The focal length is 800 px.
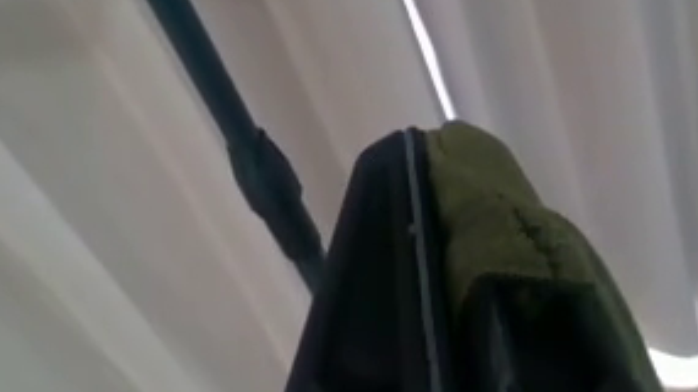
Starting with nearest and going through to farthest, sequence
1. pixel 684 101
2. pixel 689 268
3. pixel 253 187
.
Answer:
pixel 253 187 → pixel 684 101 → pixel 689 268

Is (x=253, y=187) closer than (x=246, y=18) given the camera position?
Yes

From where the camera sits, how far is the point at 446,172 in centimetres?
14.9

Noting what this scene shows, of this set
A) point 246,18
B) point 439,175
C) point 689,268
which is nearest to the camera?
point 439,175

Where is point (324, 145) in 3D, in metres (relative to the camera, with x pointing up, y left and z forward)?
(0.053, 0.027, 0.831)

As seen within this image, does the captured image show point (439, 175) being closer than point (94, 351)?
Yes

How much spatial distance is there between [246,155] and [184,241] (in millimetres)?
342

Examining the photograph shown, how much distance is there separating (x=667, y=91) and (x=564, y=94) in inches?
4.93

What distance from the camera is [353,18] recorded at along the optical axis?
754mm

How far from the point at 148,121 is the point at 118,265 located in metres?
0.201

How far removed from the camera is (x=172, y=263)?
90.6 centimetres

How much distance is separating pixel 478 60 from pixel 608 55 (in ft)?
0.485

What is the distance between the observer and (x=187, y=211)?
2.830 ft

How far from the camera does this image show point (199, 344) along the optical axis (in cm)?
99.9

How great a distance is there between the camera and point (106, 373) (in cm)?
100.2

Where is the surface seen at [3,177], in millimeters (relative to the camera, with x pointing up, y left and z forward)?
(19, 343, 792)

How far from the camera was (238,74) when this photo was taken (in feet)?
2.473

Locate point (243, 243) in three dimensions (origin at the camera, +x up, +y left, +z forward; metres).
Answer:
(-0.052, 0.118, 0.881)

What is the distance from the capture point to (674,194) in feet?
3.280

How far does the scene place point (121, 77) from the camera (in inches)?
28.99

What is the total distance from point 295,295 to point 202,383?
0.203 meters

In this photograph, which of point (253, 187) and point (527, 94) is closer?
point (253, 187)

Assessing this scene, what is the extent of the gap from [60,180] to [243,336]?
1.051 feet
